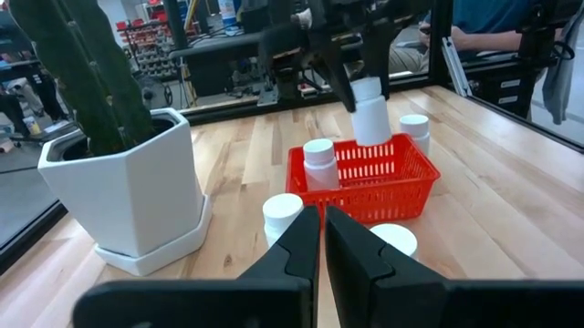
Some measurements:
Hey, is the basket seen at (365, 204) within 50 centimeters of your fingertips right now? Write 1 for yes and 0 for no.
1

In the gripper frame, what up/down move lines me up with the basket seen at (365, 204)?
9.0 centimeters down

